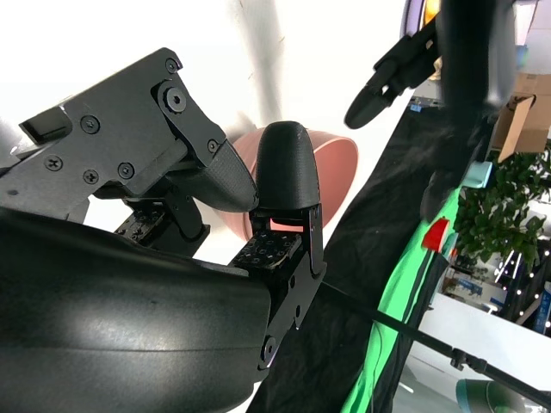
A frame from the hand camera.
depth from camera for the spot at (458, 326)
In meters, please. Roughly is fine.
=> 1.68
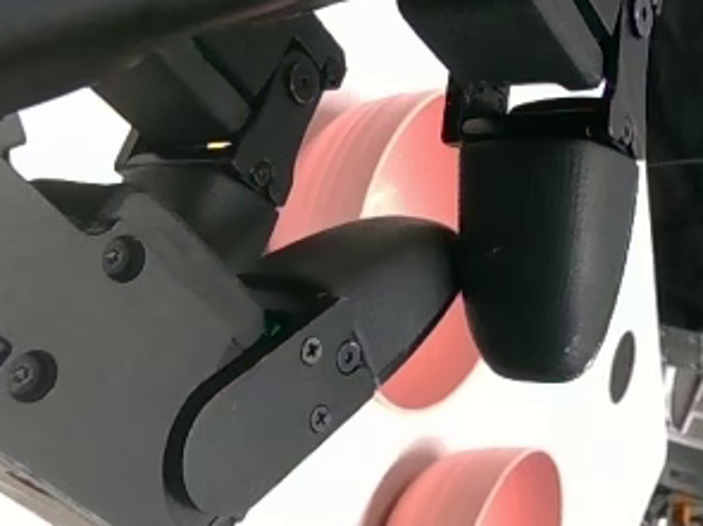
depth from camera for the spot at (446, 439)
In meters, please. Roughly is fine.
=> 0.51
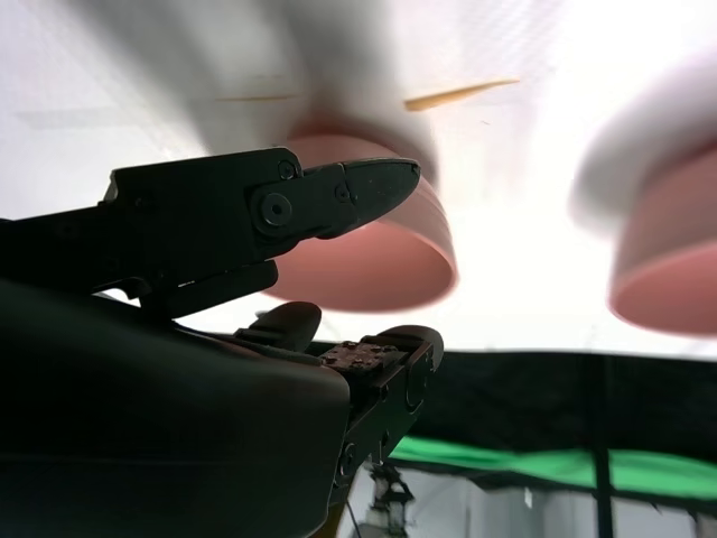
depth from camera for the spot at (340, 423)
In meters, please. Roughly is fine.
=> 0.09
